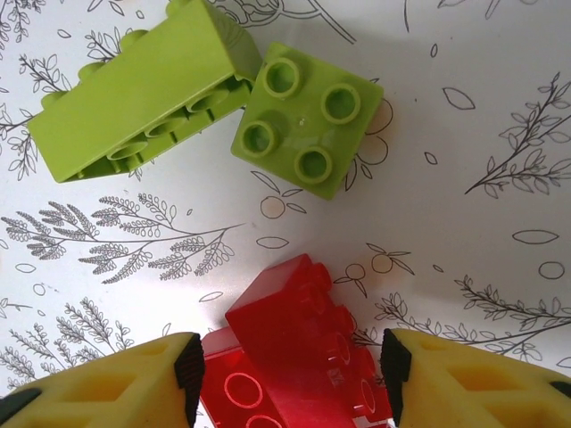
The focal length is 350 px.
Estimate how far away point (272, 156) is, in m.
0.092
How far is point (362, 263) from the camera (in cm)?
11.4
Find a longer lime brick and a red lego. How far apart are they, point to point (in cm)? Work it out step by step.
Longer lime brick: pixel (181, 75), depth ≈ 8.3 cm
Red lego: pixel (286, 341), depth ≈ 9.4 cm
Offset in the image plane ≈ 7.2 cm
Depth offset = 9.4 - 8.3 = 1.1 cm
Distance = sqrt(offset in the image plane^2 + depth offset^2) = sqrt(7.2^2 + 1.1^2) = 7.3 cm
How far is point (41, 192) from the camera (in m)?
0.142
